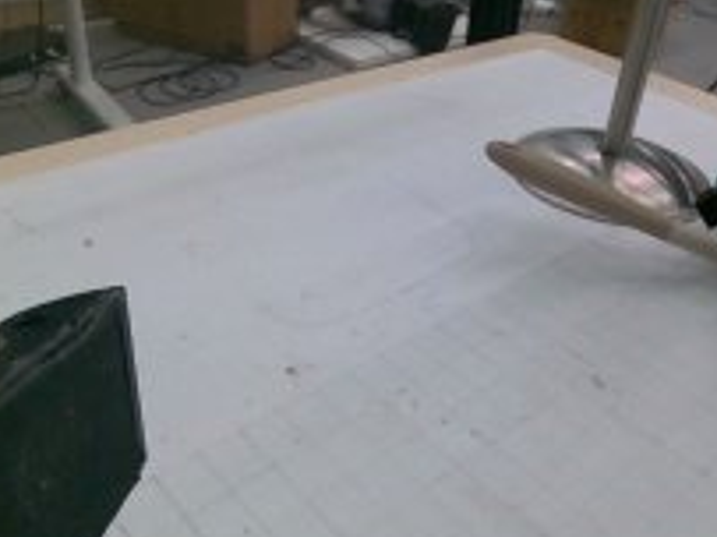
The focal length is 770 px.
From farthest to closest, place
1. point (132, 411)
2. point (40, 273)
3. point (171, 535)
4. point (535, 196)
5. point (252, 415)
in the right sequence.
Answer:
point (535, 196), point (40, 273), point (252, 415), point (171, 535), point (132, 411)

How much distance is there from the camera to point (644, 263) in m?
0.45

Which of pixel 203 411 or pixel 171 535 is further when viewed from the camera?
pixel 203 411

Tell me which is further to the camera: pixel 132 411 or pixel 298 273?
pixel 298 273

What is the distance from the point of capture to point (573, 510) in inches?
11.83

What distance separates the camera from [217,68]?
2412mm

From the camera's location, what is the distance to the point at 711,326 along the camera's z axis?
1.331 ft

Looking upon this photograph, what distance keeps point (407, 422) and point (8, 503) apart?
28.2 cm

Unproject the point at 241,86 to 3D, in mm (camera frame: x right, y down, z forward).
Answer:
(-335, -533, 2295)

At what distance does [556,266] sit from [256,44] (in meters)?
2.14

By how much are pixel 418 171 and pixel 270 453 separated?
27.4 cm

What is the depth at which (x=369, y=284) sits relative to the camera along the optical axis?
42.4 cm

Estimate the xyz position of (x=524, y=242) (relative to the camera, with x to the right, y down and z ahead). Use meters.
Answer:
(0.103, -0.016, 0.467)

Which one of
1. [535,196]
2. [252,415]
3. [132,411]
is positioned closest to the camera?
[132,411]

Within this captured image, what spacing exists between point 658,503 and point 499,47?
22.76 inches

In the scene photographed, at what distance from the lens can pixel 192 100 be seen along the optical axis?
2.20 m

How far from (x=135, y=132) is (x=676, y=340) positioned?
1.285ft

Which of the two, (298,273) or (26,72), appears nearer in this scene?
(298,273)

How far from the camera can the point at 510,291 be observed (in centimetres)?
42.4

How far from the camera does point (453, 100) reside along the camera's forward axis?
651 millimetres

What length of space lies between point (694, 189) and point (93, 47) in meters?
2.32

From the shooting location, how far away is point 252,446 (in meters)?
0.32

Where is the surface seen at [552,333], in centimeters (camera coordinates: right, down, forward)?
(10.2, 3.4, 39.4)
